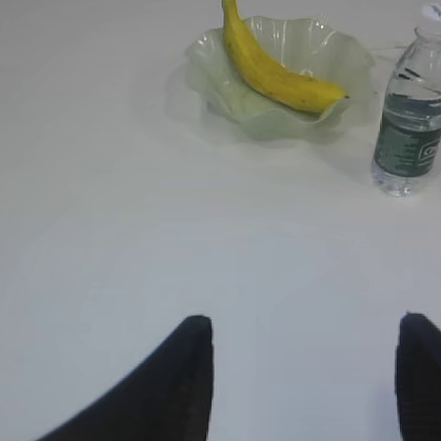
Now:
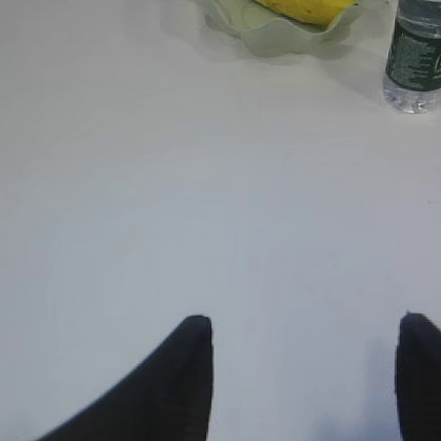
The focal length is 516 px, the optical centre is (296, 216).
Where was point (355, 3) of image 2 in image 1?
[346, 96]
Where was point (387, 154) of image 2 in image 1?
[376, 234]
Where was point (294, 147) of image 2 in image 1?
[287, 227]
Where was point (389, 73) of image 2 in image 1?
[377, 159]
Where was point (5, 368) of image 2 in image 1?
out of view
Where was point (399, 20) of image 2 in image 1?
[386, 113]
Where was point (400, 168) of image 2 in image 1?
[388, 249]
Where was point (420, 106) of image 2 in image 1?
[406, 190]
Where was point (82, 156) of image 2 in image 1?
[84, 232]
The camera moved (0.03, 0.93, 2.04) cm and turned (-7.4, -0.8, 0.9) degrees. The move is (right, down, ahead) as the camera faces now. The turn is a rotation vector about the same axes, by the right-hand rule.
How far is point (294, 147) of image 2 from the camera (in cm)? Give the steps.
In image 1: (287, 227)
Lens distortion: small
Without the rotation = (287, 227) rotated by (7.4, 0.8, -0.9) degrees = (294, 160)
Disparity in y = 160 − 147 = 13 px
Pixels from centre = 160 − 216 = -56 px
Depth = (focal length × move down − pixels from centre × move ahead) ÷ disparity = (516 × 0.93 − (-56) × 2.04) ÷ 13 = (479.88 − (-114.24)) ÷ 13 = 594.12 ÷ 13 = 45.7 cm
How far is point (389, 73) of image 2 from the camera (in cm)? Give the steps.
In image 1: (377, 159)
Lens distortion: small
Without the rotation = (377, 159) rotated by (7.4, 0.8, -0.9) degrees = (385, 89)
Disparity in y = 89 − 73 = 16 px
Pixels from centre = 89 − 216 = -127 px
Depth = (focal length × move down − pixels from centre × move ahead) ÷ disparity = (516 × 0.93 − (-127) × 2.04) ÷ 16 = (479.88 − (-259.08)) ÷ 16 = 738.96 ÷ 16 = 46.2 cm
